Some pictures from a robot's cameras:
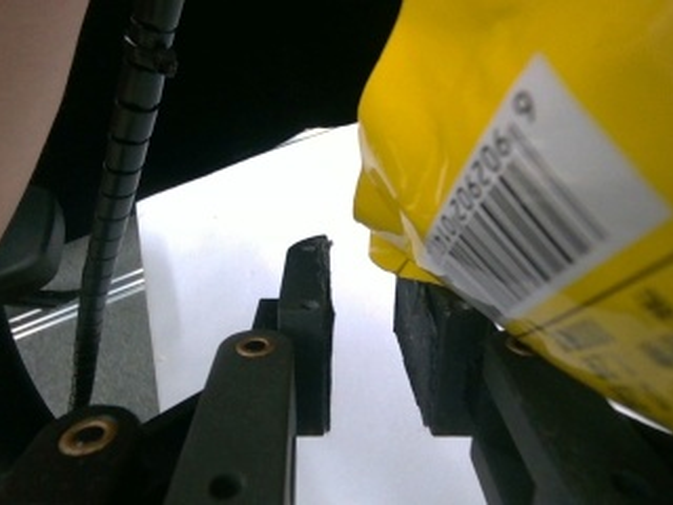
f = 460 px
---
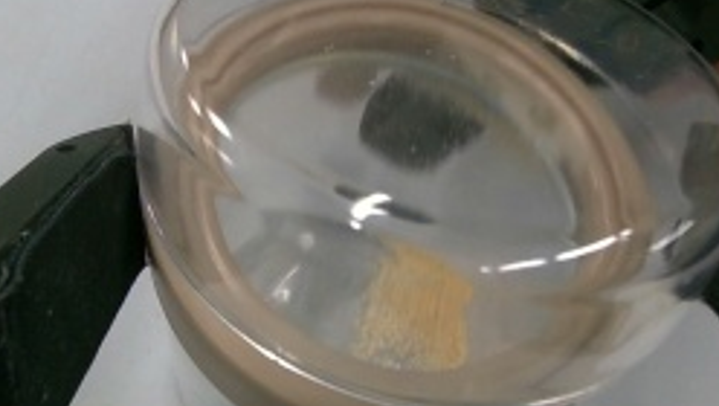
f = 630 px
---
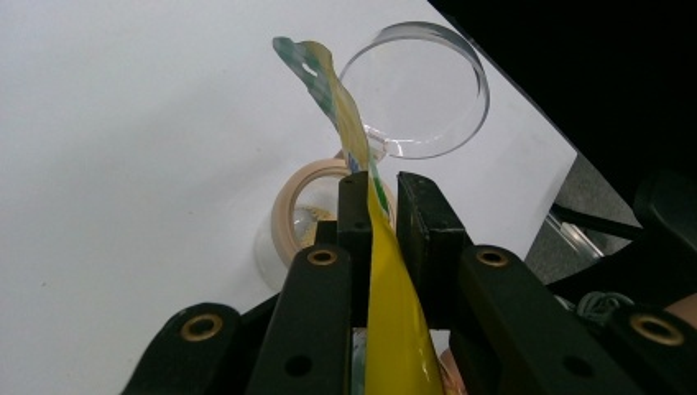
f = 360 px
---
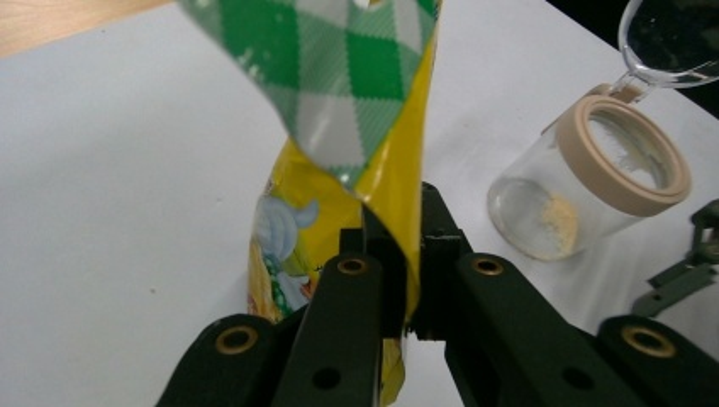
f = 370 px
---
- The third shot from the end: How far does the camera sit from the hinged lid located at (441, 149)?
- about 89 millimetres
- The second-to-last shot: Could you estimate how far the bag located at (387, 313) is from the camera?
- about 74 millimetres
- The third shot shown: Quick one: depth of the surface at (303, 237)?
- about 295 millimetres
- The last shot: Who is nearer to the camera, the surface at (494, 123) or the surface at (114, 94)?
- the surface at (114, 94)
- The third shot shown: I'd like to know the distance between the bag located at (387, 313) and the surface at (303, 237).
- about 226 millimetres
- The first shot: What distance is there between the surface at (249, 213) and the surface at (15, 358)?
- about 186 millimetres
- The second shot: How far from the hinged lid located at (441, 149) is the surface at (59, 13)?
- about 180 millimetres
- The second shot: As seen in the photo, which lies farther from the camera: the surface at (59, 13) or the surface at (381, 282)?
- the surface at (59, 13)
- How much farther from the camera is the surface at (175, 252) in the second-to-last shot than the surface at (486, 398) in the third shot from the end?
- 185 millimetres
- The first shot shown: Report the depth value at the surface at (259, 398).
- about 63 millimetres
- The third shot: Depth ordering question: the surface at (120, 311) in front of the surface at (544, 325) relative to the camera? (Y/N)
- N
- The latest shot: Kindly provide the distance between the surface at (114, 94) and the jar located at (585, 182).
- about 298 millimetres
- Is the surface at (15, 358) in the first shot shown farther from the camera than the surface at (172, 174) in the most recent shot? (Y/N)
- Y
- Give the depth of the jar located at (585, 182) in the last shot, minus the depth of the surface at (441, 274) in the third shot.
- 124 millimetres
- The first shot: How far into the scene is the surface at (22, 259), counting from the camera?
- about 222 millimetres
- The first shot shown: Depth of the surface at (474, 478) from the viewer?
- about 204 millimetres
